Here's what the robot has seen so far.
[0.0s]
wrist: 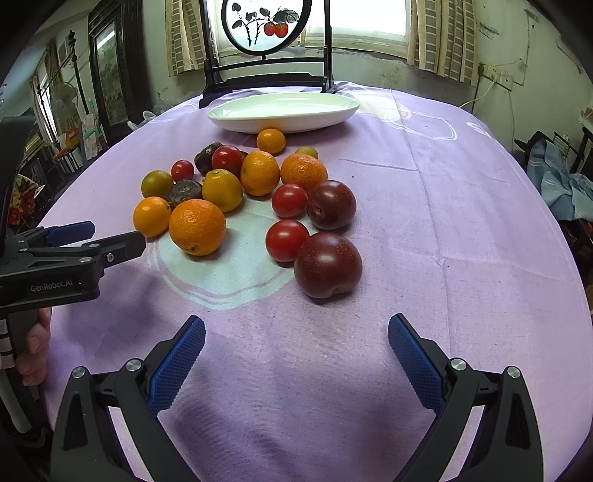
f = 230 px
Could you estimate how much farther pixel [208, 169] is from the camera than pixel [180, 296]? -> ~9.5 centimetres
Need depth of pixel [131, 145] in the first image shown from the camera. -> ~36.1 centimetres
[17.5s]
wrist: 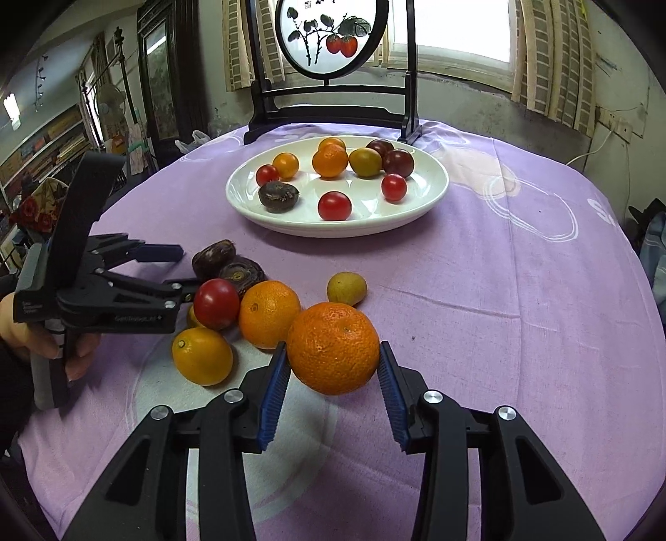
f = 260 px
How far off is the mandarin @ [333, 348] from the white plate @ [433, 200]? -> ~16.7 centimetres
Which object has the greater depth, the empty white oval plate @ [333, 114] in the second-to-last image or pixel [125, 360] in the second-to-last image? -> the empty white oval plate @ [333, 114] in the second-to-last image
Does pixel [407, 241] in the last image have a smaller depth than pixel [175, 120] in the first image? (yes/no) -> yes
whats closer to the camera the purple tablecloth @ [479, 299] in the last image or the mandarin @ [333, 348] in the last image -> the mandarin
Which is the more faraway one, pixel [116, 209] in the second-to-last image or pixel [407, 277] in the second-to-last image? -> pixel [116, 209] in the second-to-last image
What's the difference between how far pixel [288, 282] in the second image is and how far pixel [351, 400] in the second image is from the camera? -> ~6.4 centimetres
